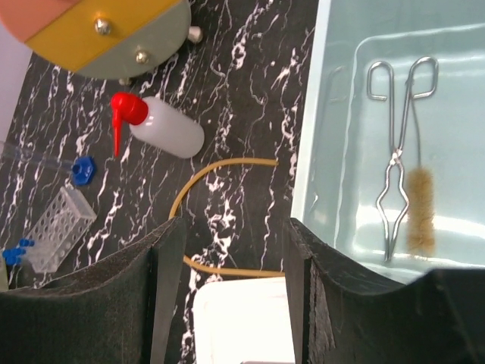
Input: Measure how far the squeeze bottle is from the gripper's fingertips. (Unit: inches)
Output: 11.9 in.
